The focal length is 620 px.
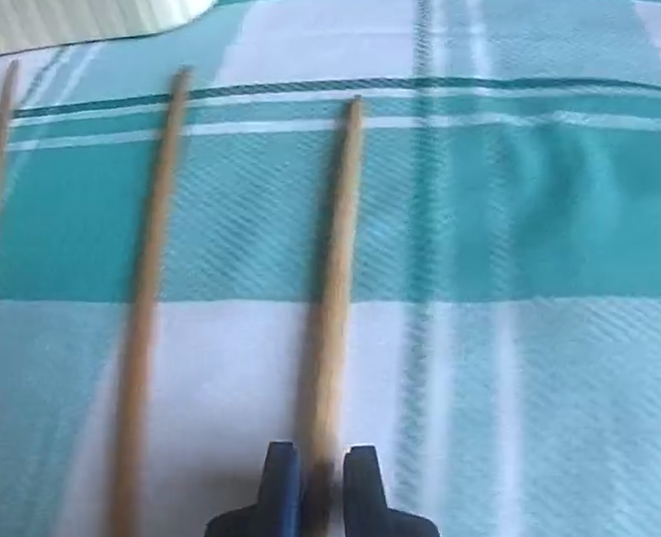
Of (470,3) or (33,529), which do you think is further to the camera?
(470,3)

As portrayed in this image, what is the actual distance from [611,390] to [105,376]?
12.7 cm

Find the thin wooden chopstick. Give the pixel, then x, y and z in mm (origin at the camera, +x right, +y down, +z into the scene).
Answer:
(329,327), at (0, 15, 154)

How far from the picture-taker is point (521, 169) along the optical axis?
18.2 centimetres

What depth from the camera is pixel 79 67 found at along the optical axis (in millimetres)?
256

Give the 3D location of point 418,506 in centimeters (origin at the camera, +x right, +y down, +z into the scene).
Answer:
(1.9, 5.0, 12.4)

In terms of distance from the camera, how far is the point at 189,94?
22.9 cm

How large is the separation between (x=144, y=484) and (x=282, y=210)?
0.289 feet

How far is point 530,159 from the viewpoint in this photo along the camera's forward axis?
0.184m

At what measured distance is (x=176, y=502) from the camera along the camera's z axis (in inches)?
5.09

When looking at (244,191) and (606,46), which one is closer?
(244,191)

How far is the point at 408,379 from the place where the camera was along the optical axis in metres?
0.143

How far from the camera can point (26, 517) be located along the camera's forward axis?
12.9cm

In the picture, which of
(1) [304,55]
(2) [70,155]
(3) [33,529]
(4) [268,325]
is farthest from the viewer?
(1) [304,55]

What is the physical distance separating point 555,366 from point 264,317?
0.244 feet

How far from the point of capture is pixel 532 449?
0.421 feet

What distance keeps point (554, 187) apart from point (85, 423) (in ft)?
0.483

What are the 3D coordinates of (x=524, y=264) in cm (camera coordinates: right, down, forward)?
(5.2, -0.1, 16.0)
